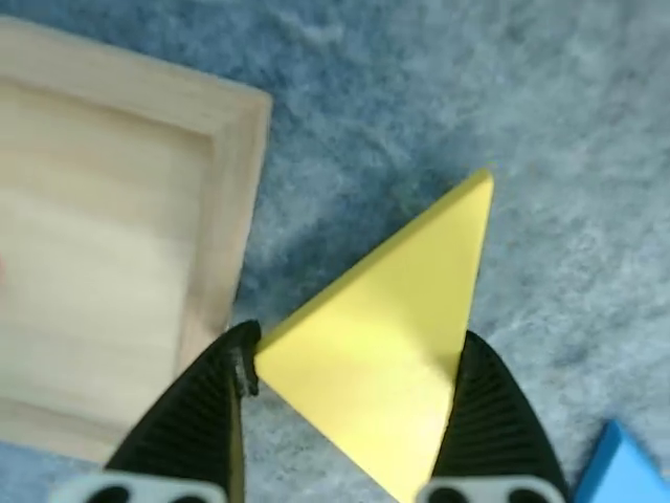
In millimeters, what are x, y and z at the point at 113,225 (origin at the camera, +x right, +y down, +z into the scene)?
(-56, -6, 114)

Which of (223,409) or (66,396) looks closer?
(223,409)

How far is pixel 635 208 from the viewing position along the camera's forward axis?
10.6cm

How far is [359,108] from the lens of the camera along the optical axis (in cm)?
9.9

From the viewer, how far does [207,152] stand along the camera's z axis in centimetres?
10.3

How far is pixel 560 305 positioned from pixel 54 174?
125 mm

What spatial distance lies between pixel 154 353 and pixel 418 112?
0.095 meters

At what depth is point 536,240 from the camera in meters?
0.111

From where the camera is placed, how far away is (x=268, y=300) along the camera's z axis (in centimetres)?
12.4

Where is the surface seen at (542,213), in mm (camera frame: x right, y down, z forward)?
(44, -9, 108)

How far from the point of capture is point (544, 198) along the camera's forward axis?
10.6 centimetres

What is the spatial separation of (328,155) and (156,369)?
3.15 inches

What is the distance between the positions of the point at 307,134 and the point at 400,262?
0.112 ft

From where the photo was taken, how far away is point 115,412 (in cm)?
14.3

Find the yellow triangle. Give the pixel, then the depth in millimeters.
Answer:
(386, 365), 108 millimeters

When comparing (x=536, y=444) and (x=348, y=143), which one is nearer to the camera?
(x=536, y=444)

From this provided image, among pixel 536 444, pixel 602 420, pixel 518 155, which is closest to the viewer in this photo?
pixel 536 444

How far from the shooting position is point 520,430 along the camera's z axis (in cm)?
8.5
